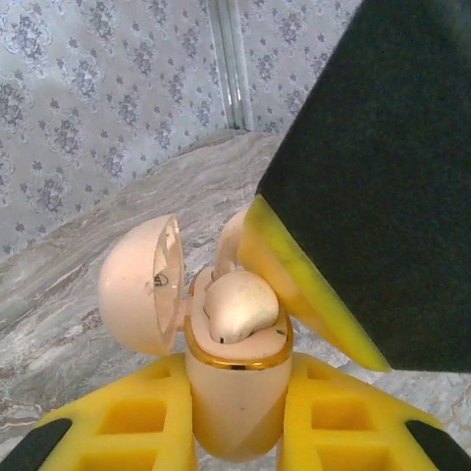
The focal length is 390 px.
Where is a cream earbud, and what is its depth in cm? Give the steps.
Pixel: (240, 301)
Endpoints: (209, 319), (271, 289)
Size in the image = √((271 − 209)² + (319 − 289)²) = 69 px
True size ≈ 1.3 cm
Distance = focal length × true size ÷ size in the image = 390 × 1.3 ÷ 69 = 7.3 cm
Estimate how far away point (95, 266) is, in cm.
44.4
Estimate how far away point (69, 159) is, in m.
0.557
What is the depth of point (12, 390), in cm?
31.6
